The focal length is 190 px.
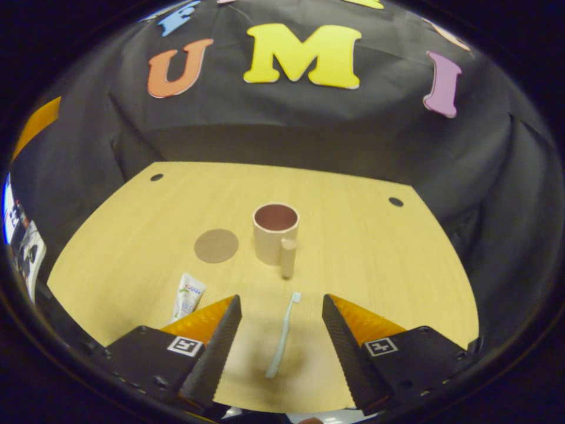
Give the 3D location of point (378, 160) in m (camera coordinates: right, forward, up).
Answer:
(0.329, 0.577, 0.204)

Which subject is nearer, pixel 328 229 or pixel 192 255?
pixel 192 255

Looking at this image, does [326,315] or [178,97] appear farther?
[178,97]

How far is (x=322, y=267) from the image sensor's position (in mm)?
331

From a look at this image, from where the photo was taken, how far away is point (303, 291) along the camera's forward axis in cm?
29.0

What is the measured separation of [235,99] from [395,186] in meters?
0.66

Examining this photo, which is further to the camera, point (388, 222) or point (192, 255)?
point (388, 222)

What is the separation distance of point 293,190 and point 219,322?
1.579ft

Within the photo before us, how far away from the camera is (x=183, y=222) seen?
0.41 m

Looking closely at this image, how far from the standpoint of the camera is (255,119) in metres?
0.55

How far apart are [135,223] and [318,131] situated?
0.62 meters

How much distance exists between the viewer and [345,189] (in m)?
0.56

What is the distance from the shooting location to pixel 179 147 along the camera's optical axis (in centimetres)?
65.5

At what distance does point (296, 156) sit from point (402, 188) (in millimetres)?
422

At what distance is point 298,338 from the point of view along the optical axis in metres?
0.22

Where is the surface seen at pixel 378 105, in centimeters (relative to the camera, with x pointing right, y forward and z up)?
(29.1, 43.8, 37.4)

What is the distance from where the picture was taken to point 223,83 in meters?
0.48

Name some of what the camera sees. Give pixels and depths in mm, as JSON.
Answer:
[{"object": "slim pale toothbrush", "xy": [282, 341], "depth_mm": 210}, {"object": "flat round brown coaster", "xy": [216, 245], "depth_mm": 363}, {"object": "small white toothpaste tube", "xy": [187, 296], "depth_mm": 235}, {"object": "stubby handle", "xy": [288, 258], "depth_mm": 262}]
